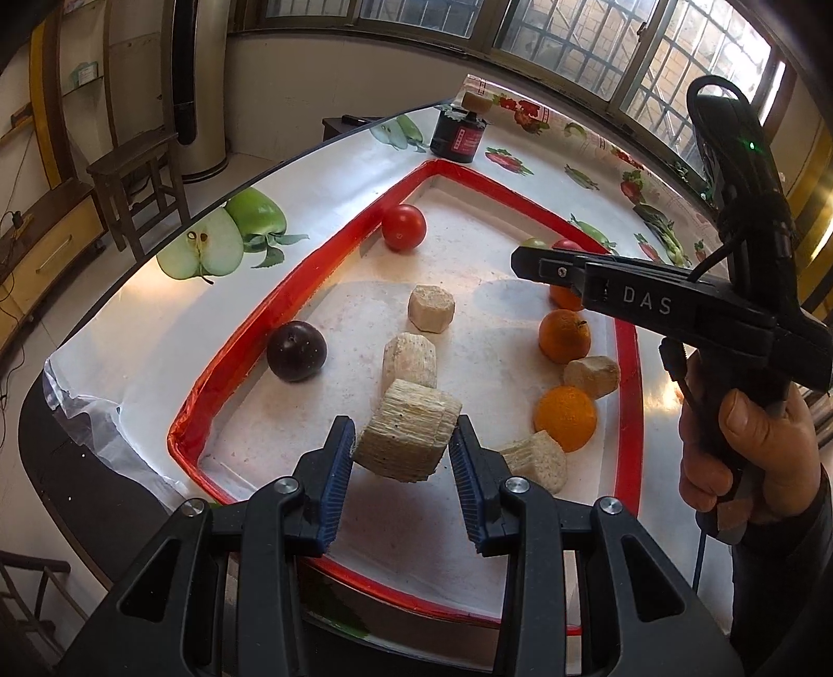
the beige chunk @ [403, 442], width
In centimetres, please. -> The width across the beige chunk @ [403, 442] works out to 2.6 centimetres.
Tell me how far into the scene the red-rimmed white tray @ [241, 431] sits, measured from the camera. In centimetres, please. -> The distance between the lens and the red-rimmed white tray @ [241, 431] is 12.7 centimetres.
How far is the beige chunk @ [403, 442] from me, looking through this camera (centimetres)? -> The depth of the beige chunk @ [403, 442] is 10.2 centimetres.
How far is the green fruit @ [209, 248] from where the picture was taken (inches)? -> The green fruit @ [209, 248] has a depth from the camera of 6.5 inches.
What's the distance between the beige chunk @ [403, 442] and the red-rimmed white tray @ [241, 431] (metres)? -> The distance of the beige chunk @ [403, 442] from the red-rimmed white tray @ [241, 431] is about 0.076 metres.
